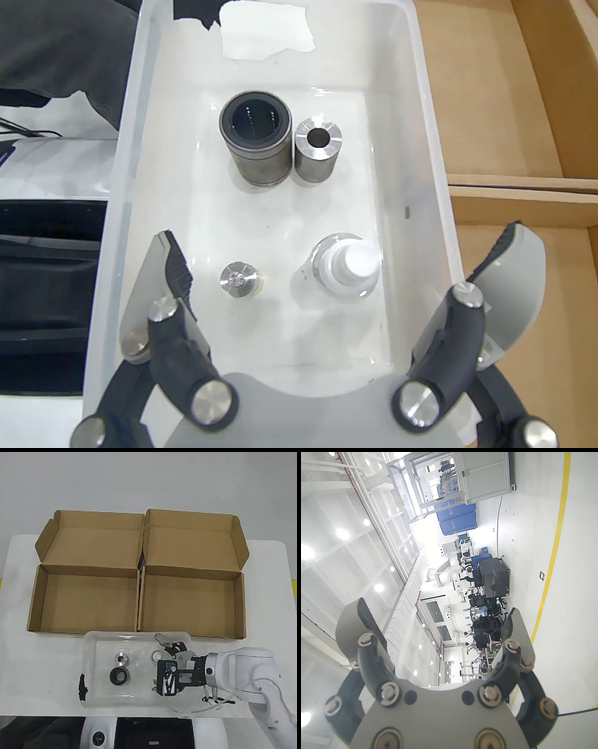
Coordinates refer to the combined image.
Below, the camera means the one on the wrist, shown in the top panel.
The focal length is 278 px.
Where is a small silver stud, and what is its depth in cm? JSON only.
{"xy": [238, 278], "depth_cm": 18.9}
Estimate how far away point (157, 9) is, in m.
0.188
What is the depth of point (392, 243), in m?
0.242
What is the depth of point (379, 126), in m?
0.272
